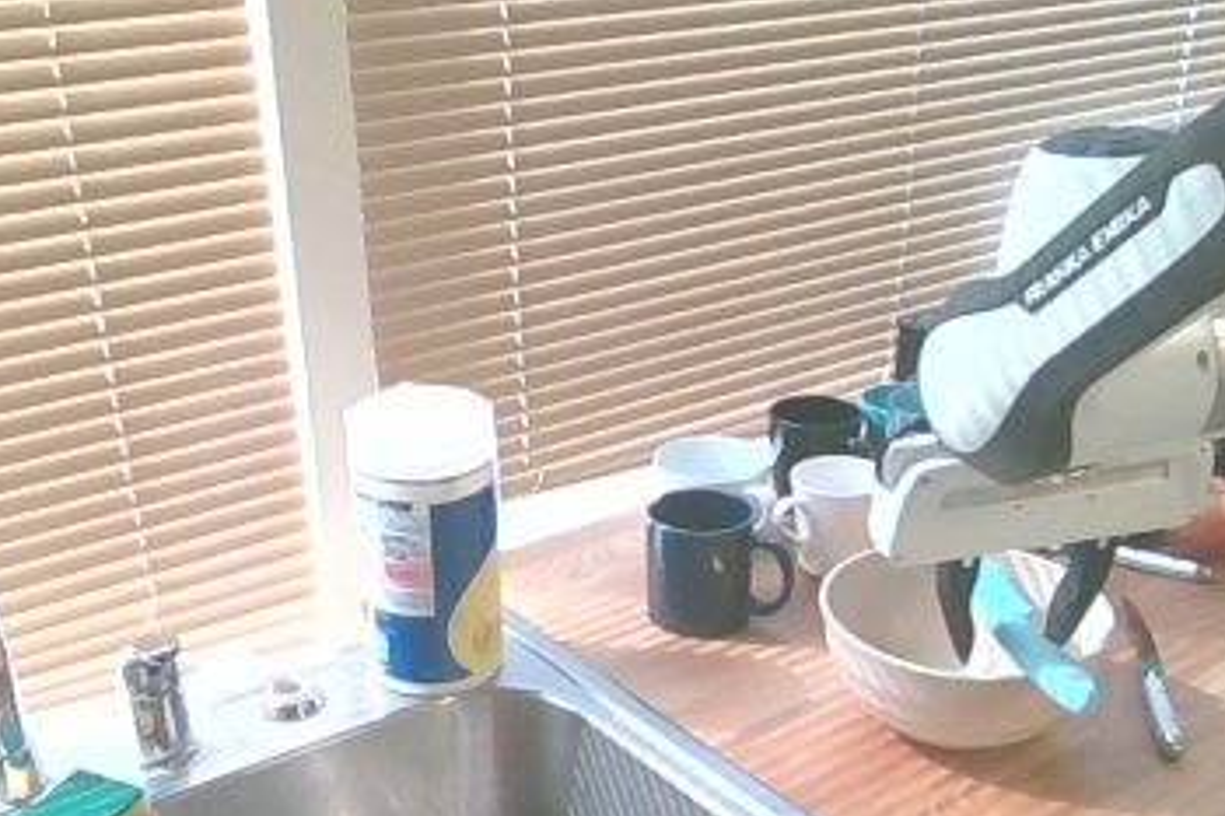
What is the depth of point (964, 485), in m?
0.81
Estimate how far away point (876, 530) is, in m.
0.83
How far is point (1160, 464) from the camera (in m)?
0.82
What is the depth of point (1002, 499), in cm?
82.0
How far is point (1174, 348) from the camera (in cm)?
63.5
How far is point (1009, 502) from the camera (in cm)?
82.0
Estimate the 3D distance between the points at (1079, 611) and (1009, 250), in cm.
27.1
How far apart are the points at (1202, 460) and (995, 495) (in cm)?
11.9
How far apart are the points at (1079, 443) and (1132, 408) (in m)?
0.03
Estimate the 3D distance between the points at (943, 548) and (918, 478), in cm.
5.7
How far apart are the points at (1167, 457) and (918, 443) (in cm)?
15.0
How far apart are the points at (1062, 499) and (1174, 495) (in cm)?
7.1
